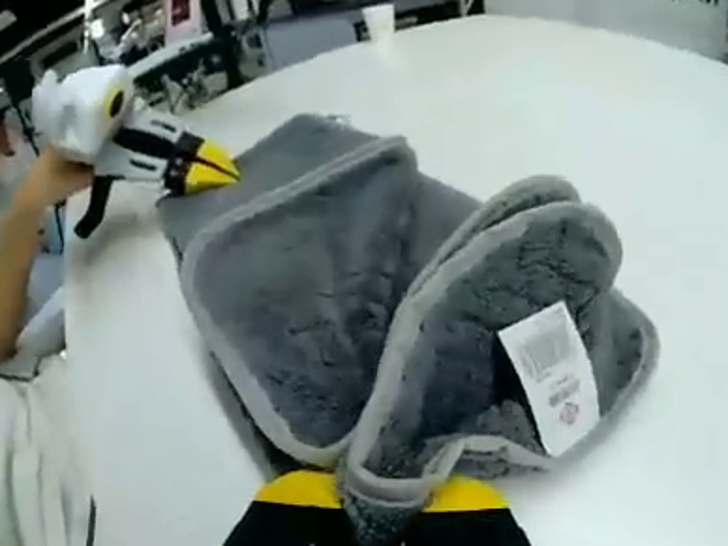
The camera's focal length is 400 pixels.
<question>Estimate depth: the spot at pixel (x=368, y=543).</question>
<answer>7.4 centimeters</answer>
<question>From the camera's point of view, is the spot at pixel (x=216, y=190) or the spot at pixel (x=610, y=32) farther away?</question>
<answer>The spot at pixel (x=610, y=32)</answer>
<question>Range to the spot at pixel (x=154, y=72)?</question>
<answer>60.4 centimeters</answer>
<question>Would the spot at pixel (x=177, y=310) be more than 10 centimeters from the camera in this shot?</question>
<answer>Yes</answer>
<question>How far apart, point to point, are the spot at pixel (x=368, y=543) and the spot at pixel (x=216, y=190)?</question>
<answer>30.7 centimeters</answer>
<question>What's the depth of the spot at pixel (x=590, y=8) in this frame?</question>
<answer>186.5 centimeters</answer>
